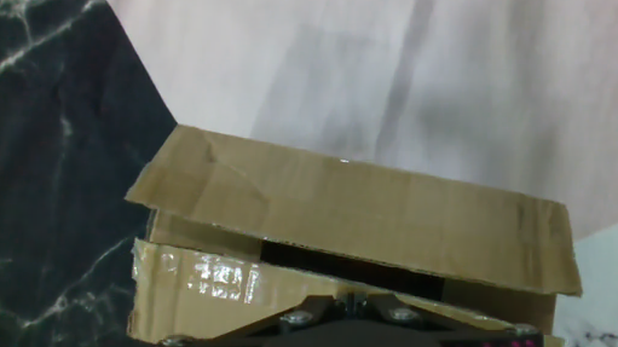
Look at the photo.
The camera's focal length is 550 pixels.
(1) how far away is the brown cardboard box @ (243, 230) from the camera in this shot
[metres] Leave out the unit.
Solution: 0.248
